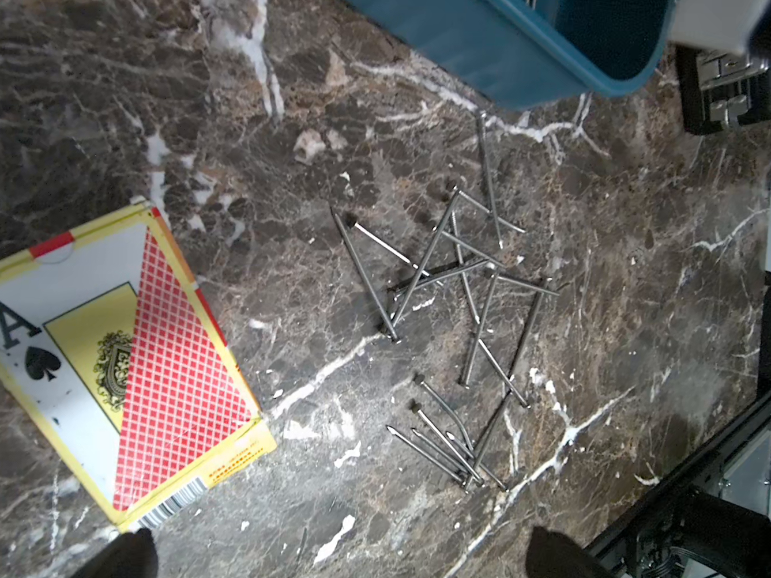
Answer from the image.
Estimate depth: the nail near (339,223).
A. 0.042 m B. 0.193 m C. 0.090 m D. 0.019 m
B
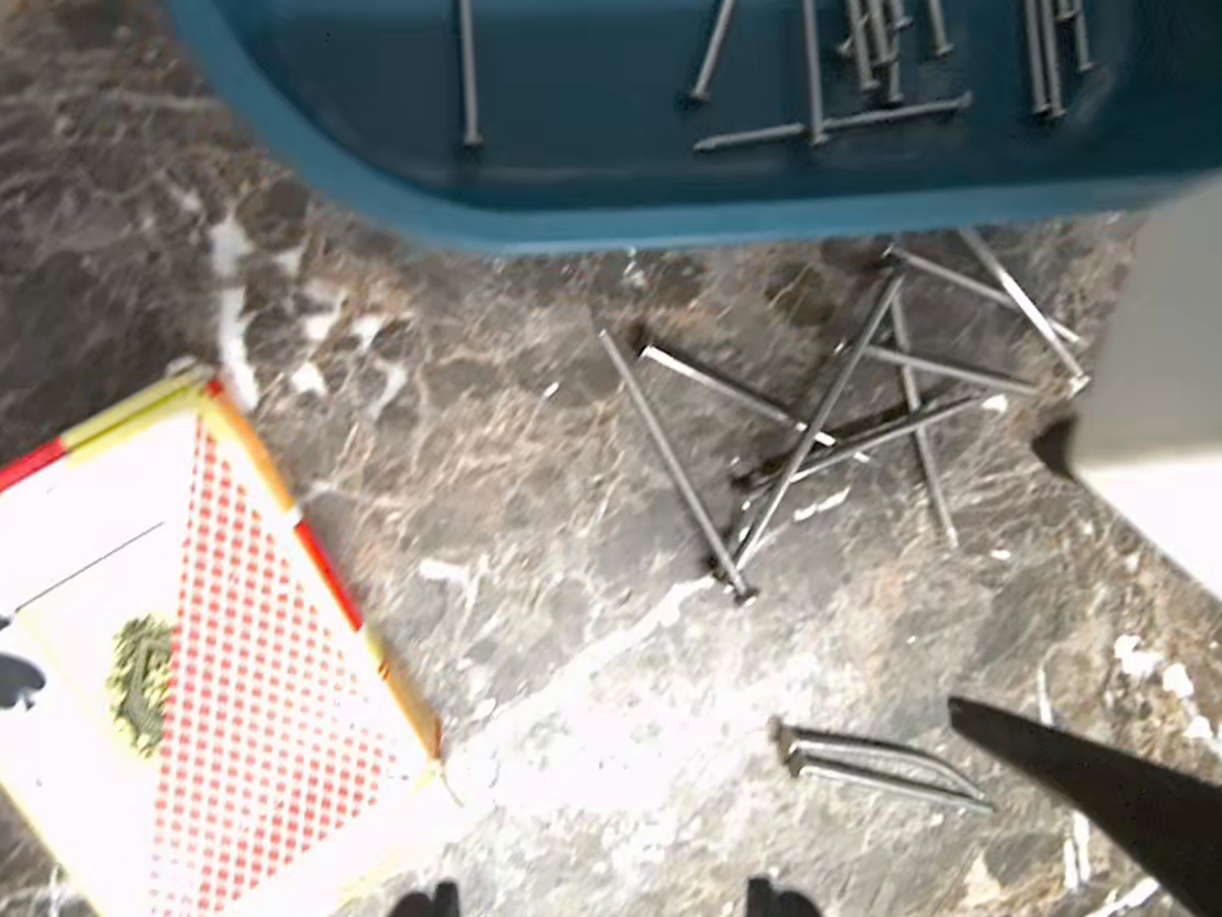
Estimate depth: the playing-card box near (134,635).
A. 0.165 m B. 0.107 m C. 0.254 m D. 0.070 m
A
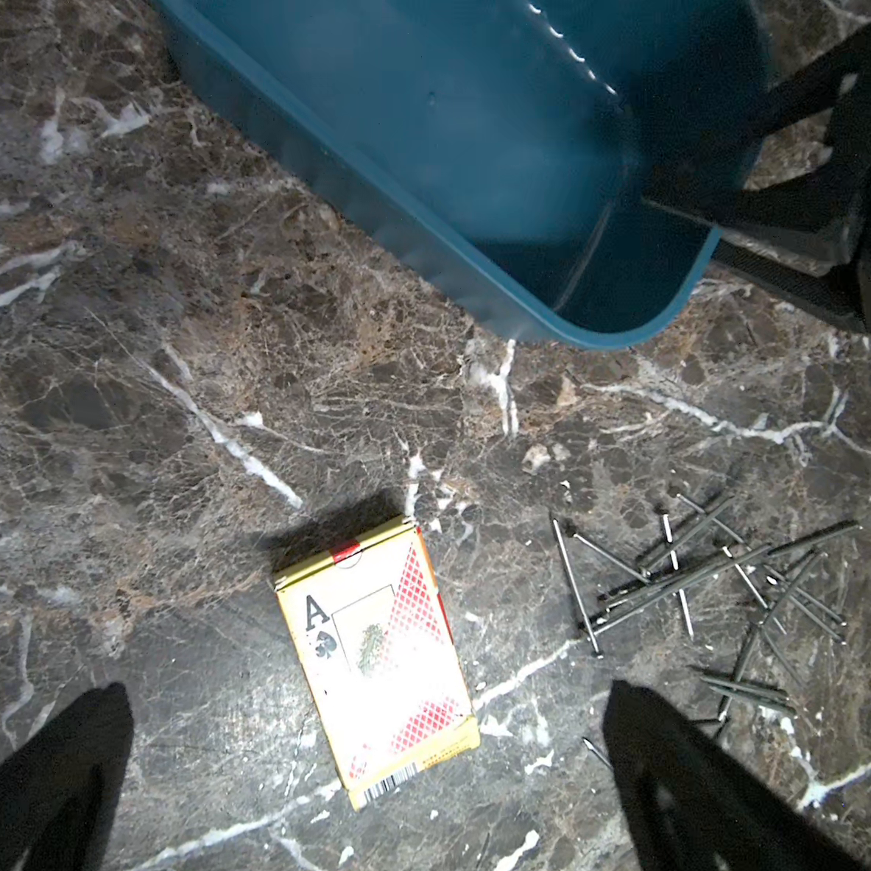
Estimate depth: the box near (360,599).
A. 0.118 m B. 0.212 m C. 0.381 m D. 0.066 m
B
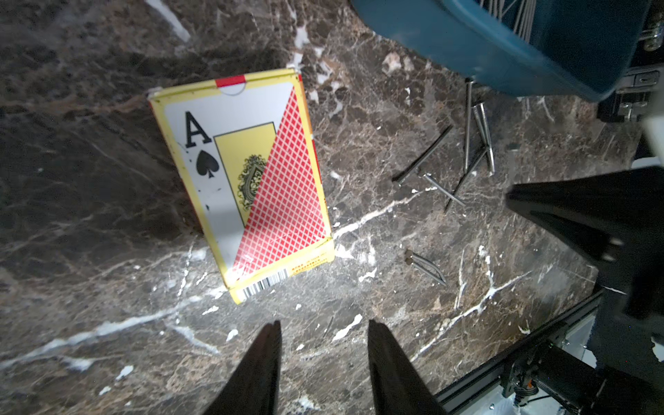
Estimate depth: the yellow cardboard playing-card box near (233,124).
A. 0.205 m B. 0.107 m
B
